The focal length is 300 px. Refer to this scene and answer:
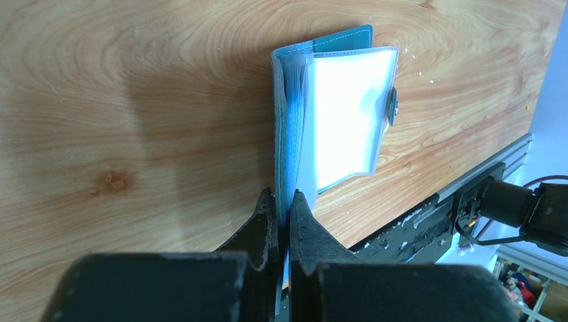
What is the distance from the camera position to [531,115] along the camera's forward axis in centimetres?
58.6

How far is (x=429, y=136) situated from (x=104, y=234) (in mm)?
297

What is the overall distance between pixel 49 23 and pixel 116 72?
2.4 cm

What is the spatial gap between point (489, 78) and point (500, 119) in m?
0.12

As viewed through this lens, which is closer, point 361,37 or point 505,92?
point 361,37

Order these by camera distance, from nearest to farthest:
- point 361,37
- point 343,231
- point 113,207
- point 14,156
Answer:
point 14,156, point 113,207, point 361,37, point 343,231

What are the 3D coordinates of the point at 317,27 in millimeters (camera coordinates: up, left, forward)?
(78, -20, 173)

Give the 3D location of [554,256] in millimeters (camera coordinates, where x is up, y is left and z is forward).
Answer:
(-216, -611, 656)

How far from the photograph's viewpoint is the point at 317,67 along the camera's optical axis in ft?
0.53

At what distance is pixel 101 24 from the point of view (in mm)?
108

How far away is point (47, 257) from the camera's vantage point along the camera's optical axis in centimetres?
11.7

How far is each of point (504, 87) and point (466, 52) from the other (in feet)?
0.57

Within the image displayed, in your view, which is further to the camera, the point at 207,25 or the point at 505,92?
the point at 505,92

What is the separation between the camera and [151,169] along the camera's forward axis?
13.4 centimetres

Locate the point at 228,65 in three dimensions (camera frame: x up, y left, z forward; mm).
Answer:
(46, 27, 144)

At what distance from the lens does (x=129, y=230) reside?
0.444 ft

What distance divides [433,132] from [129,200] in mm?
294

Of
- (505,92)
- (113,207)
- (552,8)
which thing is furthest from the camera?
(552,8)

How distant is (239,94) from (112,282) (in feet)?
0.42

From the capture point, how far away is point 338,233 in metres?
0.25

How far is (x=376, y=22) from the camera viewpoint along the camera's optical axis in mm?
205

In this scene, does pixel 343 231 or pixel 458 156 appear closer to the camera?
pixel 343 231

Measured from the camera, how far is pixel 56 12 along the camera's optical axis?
0.327 ft
